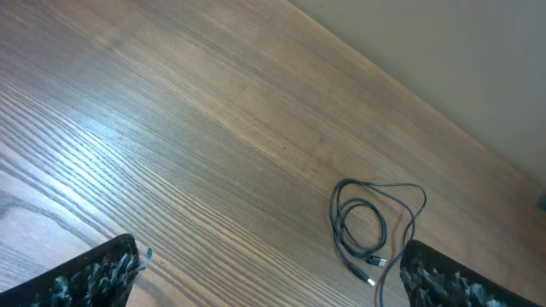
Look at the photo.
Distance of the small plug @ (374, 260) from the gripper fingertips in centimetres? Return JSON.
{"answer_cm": 41.3}
